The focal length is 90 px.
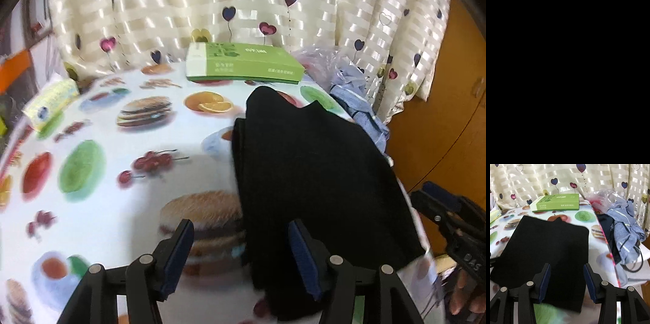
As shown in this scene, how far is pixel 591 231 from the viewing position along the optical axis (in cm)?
28.2

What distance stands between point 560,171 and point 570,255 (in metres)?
0.481

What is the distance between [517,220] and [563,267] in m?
0.368

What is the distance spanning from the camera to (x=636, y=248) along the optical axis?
371mm

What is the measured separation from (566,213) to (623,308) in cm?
38.4

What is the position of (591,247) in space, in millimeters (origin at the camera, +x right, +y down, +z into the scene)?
(57, 9, 236)

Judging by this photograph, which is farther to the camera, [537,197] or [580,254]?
[537,197]

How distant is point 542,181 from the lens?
444mm

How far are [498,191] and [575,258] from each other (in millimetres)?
649

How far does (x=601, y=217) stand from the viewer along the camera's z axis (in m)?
0.428

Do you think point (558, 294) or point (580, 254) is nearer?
point (558, 294)

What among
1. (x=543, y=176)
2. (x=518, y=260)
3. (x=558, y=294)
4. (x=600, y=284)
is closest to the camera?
(x=600, y=284)

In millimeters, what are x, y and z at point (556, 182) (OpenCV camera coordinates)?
(-77, -365, 452)

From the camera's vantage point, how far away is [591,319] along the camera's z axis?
0.118m

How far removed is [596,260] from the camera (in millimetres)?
206

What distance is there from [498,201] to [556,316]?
26.58 inches

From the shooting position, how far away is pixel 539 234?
216 millimetres

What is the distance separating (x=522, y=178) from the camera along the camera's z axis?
15.32 inches

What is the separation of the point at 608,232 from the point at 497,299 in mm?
444

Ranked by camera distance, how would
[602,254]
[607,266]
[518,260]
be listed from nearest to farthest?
1. [518,260]
2. [607,266]
3. [602,254]

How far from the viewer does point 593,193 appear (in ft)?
1.553

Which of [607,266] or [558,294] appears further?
[607,266]

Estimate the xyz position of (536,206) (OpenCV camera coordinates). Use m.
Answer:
(-0.162, -0.182, 0.392)
